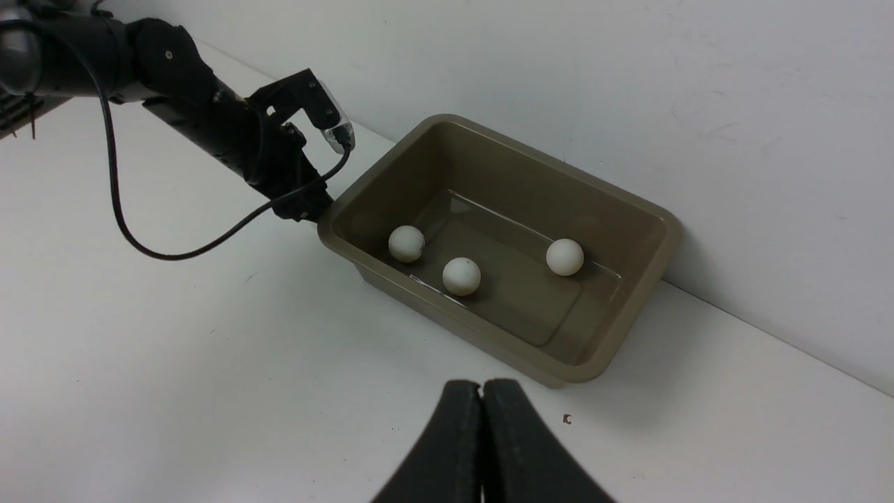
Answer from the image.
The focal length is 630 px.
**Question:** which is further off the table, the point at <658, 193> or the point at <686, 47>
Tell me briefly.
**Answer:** The point at <686, 47> is higher.

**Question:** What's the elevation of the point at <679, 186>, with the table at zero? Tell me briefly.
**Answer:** Its height is 12.9 cm.

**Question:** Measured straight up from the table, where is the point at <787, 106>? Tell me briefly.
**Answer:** Its height is 25.2 cm.

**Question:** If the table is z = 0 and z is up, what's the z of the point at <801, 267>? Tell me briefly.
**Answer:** It's 10.1 cm up.

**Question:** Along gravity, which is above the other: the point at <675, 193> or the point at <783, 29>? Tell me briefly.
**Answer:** The point at <783, 29> is higher.

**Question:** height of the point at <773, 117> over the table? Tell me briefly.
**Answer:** It's 23.9 cm up.

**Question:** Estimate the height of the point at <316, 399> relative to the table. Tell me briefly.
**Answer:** It's 0.0 cm up.

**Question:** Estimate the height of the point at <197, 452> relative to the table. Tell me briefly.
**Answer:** Its height is 0.0 cm.

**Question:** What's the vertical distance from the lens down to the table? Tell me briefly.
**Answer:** It's 56.5 cm up.

